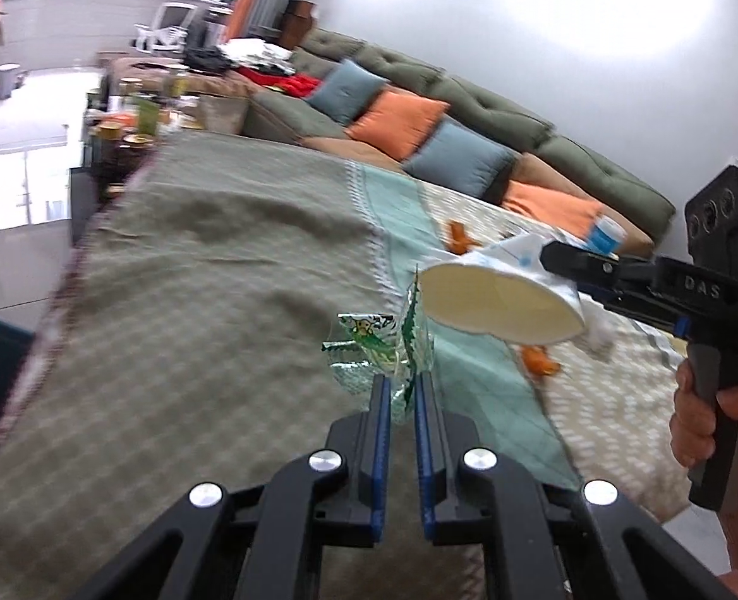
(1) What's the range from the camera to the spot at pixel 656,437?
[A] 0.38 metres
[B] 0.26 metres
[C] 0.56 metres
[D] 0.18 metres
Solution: [B]
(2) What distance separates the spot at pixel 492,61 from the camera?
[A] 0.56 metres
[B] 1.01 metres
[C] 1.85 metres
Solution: [C]
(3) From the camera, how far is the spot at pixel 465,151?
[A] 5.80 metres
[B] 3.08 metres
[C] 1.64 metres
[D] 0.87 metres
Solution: [C]
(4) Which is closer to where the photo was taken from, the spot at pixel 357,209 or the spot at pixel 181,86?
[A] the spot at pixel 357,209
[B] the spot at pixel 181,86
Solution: [A]
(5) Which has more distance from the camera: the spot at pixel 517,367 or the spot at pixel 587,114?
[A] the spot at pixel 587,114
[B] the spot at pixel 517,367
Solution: [A]
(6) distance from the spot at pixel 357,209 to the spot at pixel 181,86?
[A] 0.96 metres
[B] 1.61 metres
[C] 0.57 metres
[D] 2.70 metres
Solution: [B]
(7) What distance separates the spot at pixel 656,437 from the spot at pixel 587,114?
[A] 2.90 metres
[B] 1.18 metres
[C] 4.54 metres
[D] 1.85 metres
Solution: [D]
